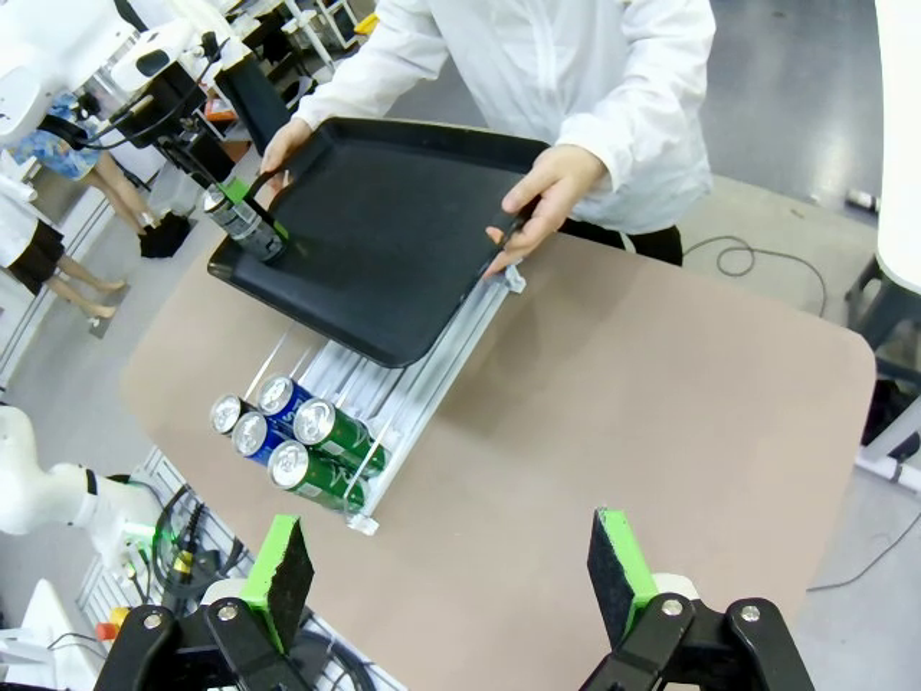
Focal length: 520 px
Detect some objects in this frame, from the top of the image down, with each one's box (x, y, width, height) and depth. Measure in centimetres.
- silver can: [203, 184, 83, 78]; 54.6 cm
- white can rack: [245, 266, 280, 270]; 66.3 cm
- blue soda can: [258, 376, 54, 54]; 55.8 cm
- silver can: [210, 394, 45, 42]; 60.3 cm
- green soda can: [294, 399, 95, 79]; 52.3 cm
- blue soda can: [232, 412, 57, 54]; 54.8 cm
- green soda can: [268, 441, 99, 71]; 50.8 cm

